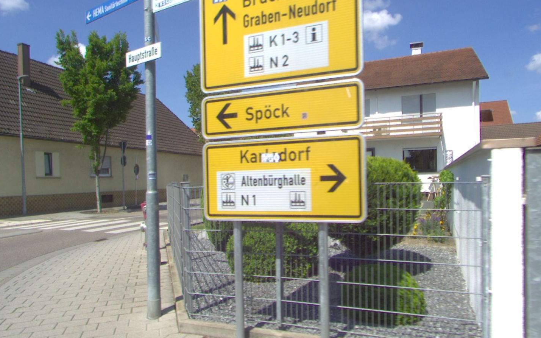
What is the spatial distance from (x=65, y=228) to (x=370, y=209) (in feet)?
42.1

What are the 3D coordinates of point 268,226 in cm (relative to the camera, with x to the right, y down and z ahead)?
(-2, 50, 336)

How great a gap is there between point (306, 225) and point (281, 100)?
1067 mm

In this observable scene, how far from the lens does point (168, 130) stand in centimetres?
3185

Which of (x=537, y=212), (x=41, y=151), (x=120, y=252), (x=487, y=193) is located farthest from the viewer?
(x=41, y=151)

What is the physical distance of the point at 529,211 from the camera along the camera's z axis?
2551mm

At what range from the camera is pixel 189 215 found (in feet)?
12.1

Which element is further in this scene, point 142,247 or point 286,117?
point 142,247

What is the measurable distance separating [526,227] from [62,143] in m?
22.5

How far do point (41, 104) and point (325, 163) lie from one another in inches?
904

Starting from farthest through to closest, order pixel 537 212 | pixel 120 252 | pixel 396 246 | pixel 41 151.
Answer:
pixel 41 151 > pixel 120 252 > pixel 396 246 > pixel 537 212

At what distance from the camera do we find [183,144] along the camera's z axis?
32240 mm

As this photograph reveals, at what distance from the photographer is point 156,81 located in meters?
3.25

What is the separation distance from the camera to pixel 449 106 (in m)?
19.8

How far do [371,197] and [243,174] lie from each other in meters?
1.02

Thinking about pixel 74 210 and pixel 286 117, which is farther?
pixel 74 210

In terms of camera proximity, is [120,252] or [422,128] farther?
[422,128]

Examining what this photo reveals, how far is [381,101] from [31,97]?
75.6 ft

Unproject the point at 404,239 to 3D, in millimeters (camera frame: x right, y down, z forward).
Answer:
(1811, 918, 4983)

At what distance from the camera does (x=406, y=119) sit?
67.9 feet

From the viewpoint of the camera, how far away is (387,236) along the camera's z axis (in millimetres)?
4714

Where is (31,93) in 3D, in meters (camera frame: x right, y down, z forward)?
(-13.46, -4.08, 21.14)

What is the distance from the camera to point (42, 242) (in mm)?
9857
